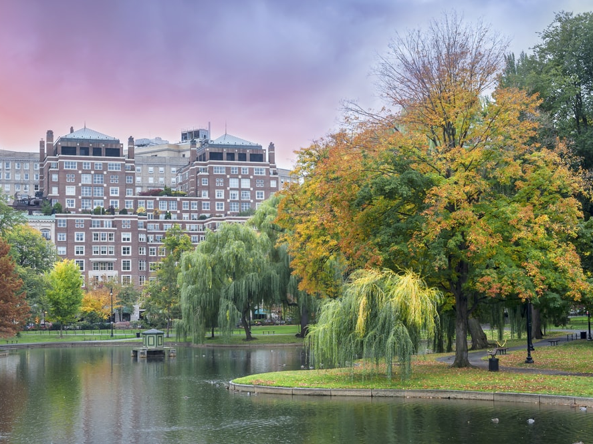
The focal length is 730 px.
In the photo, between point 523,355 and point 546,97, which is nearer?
point 523,355

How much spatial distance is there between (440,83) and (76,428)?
2485 cm

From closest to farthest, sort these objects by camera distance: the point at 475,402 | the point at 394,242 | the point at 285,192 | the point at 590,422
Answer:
the point at 590,422 < the point at 475,402 < the point at 394,242 < the point at 285,192

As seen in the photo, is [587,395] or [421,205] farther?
[421,205]

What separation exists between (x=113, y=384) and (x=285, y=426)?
18513mm

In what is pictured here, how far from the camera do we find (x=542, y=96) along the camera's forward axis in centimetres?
5402

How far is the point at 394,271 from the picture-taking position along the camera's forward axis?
37700mm

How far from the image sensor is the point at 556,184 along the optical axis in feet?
119

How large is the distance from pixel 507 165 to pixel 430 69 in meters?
6.93

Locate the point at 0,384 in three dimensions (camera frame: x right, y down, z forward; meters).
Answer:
(-17.25, 9.47, 42.26)

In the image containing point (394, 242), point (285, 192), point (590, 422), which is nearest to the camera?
point (590, 422)

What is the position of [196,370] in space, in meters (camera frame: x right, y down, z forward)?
(-6.59, 9.81, 48.22)

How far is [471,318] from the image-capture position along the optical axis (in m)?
50.4

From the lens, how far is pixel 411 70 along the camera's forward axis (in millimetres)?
41104

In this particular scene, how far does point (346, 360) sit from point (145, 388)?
1184 cm

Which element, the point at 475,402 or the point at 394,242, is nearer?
the point at 475,402

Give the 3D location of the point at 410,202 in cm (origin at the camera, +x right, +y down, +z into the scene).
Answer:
(590, -100, 3787)

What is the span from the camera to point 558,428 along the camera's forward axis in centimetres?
2386

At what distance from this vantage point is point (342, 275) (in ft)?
164

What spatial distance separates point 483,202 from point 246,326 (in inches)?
1747

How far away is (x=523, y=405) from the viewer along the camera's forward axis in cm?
2829

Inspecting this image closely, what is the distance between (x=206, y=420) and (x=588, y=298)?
2179cm

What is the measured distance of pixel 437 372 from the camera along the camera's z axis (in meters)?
36.0
